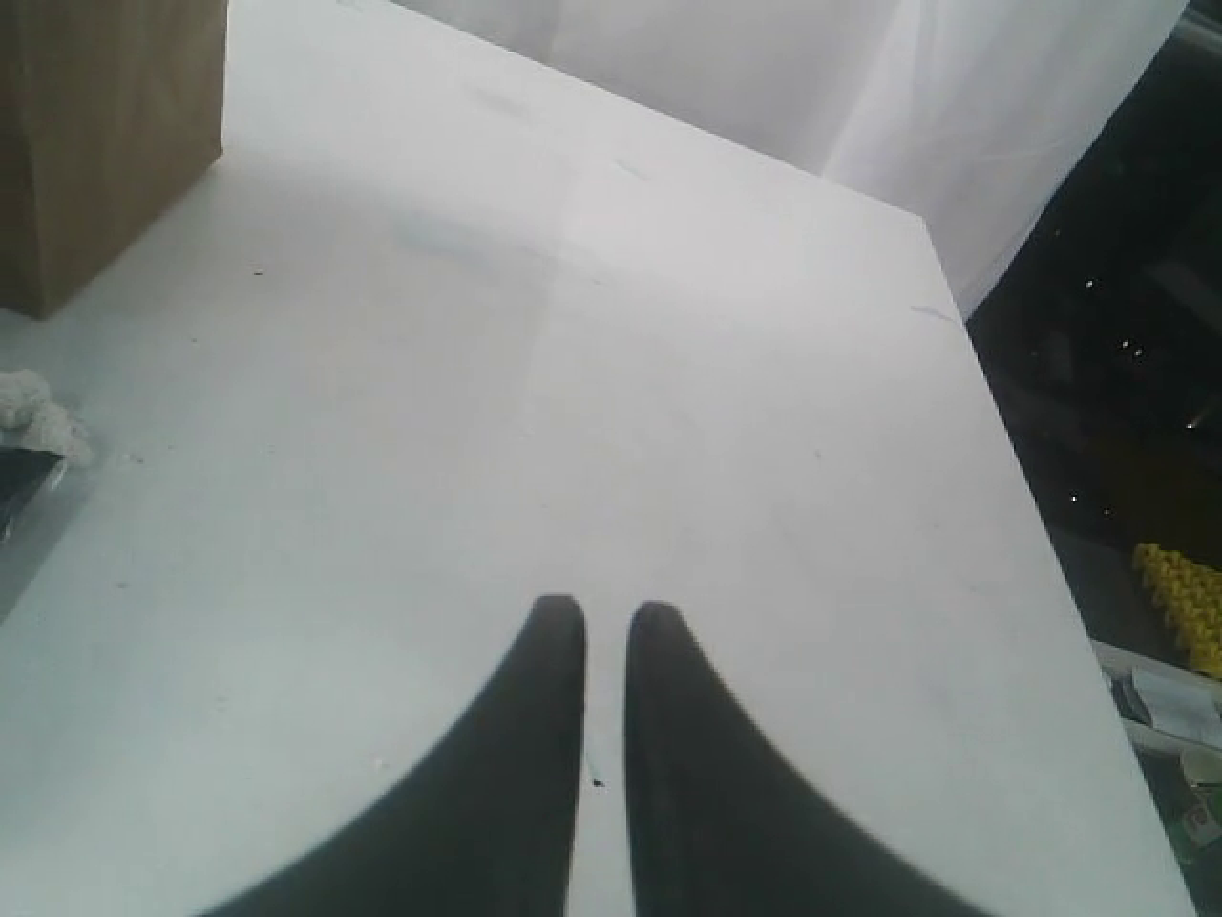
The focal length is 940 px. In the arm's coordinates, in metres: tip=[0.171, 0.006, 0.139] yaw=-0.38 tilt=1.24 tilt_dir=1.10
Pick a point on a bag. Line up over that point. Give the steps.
Bag: pixel (111, 85)
Spot straight below the gripper: below the image
Error right in the image ≈ -0.157 m
Error up in the image ≈ 0.250 m
Image right, in the arm's axes = (cos(yaw), sin(yaw)) = (cos(-0.38), sin(-0.38)) = (0.929, -0.371)
Image up, in the arm's axes = (-sin(yaw), cos(yaw)) = (0.371, 0.929)
Move = error right × image right + error up × image up = -0.157 × (0.929, -0.371) + 0.250 × (0.371, 0.929) = (-0.053, 0.290) m
Goal = tip + move = (0.171, 0.006) + (-0.053, 0.290) = (0.118, 0.296) m
Length of the move = √((-0.053)² + 0.290²) = 0.295 m
Lined up already (within 0.02 m)? 0.295 ≥ 0.02, so no
